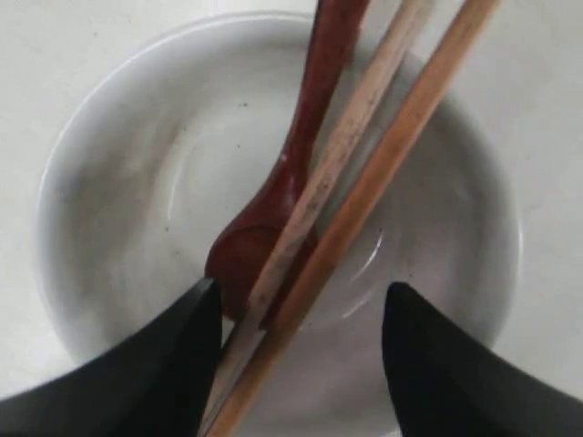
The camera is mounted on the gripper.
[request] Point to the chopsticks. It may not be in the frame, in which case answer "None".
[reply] x=387, y=155
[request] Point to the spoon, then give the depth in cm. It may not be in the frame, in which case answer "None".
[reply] x=287, y=174, 13 cm
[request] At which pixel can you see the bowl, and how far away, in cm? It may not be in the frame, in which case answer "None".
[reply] x=110, y=182, 13 cm
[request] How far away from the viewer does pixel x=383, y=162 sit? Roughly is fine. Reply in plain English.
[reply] The distance between the lens and pixel x=383, y=162 is 10 cm.
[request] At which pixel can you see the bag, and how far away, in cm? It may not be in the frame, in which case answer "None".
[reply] None
